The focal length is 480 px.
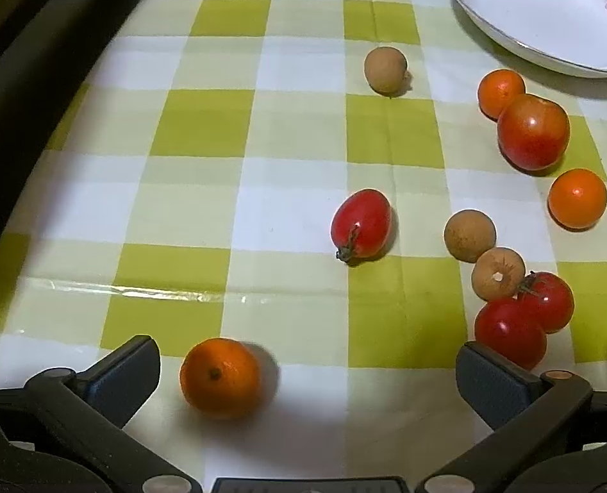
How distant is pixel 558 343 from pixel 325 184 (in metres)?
0.14

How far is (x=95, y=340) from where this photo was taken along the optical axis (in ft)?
0.67

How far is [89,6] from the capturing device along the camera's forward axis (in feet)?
1.00

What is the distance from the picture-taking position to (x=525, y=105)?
0.773ft

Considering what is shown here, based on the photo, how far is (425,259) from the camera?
0.23 metres

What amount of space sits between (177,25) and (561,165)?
11.14 inches

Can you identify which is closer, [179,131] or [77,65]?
[179,131]

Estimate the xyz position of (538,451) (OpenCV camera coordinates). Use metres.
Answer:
(0.039, 0.034, 0.068)

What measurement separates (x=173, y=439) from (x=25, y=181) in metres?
0.17

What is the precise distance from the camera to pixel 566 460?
0.201ft

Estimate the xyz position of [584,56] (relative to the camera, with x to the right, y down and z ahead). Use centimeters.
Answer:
(21.7, -14.6, 30.3)

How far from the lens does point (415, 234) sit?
0.23 meters

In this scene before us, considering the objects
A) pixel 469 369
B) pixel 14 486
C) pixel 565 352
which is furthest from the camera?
pixel 565 352

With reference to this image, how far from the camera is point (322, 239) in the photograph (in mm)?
233

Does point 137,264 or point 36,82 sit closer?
point 137,264

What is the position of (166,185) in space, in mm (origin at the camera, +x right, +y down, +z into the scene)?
(-73, -32, 248)

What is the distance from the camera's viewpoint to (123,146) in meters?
0.26

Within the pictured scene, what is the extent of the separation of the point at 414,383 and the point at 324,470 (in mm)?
54

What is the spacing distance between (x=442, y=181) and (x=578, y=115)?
0.13 metres

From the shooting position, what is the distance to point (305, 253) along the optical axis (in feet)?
0.75

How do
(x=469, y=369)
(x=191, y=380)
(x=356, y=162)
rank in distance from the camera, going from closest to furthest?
(x=469, y=369) < (x=191, y=380) < (x=356, y=162)

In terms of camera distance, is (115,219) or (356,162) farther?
(356,162)

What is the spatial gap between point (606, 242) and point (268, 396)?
0.658ft
